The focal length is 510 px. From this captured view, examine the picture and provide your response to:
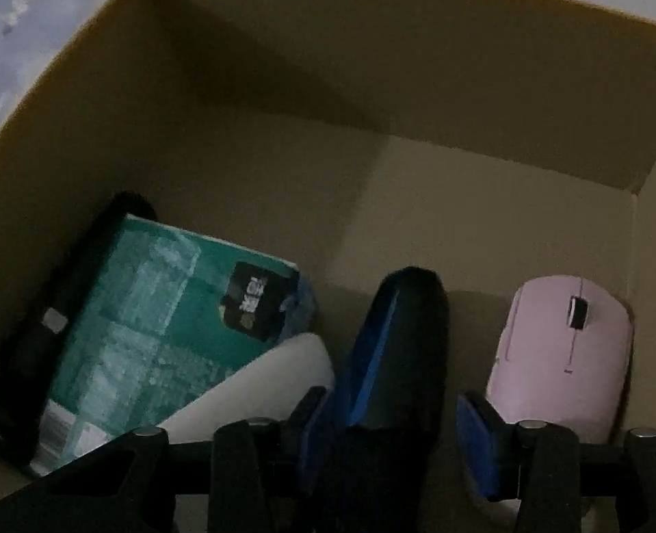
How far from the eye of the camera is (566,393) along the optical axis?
181 millimetres

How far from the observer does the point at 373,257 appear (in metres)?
0.26

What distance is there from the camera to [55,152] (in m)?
0.23

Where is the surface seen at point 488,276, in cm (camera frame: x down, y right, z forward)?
(0.5, 7.8, 24.4)

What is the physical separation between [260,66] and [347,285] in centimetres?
13.5

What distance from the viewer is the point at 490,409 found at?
11.1cm

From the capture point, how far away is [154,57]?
27.5 centimetres

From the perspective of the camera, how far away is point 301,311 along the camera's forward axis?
0.22m

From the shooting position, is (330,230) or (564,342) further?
(330,230)

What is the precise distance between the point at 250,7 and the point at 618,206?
22.2 centimetres

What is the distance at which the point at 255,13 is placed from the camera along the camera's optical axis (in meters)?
0.24

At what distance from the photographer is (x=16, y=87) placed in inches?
16.72

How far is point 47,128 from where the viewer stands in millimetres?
222

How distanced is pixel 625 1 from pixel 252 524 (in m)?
0.47

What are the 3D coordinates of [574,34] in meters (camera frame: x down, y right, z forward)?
(-0.098, 0.099, 0.180)

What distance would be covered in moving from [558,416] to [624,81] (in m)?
0.15

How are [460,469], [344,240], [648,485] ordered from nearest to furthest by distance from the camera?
[648,485] → [460,469] → [344,240]

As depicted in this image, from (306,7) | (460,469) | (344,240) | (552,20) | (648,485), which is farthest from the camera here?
(344,240)

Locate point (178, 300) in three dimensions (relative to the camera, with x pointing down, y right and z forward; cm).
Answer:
(1.4, -6.3, 20.8)

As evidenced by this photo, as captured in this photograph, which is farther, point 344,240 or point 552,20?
point 344,240

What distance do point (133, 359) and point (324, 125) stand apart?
0.18 metres

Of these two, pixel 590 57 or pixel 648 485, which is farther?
pixel 590 57

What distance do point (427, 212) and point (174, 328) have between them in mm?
141
